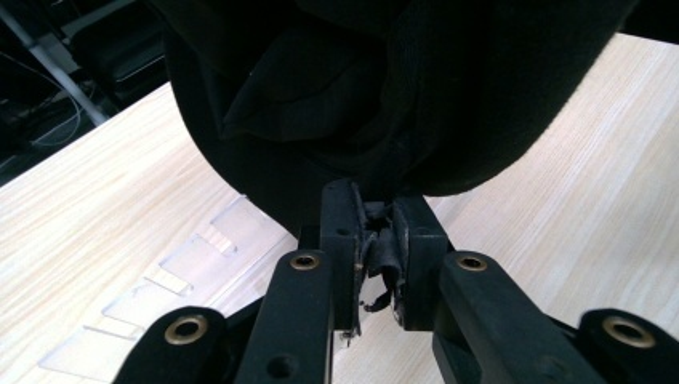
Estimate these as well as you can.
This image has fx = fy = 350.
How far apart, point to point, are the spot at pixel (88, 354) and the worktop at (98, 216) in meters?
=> About 0.14m.
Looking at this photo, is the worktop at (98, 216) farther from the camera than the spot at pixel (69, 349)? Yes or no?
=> Yes.
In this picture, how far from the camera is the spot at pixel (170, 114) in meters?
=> About 0.43m.
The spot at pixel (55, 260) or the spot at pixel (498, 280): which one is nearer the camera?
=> The spot at pixel (498, 280).
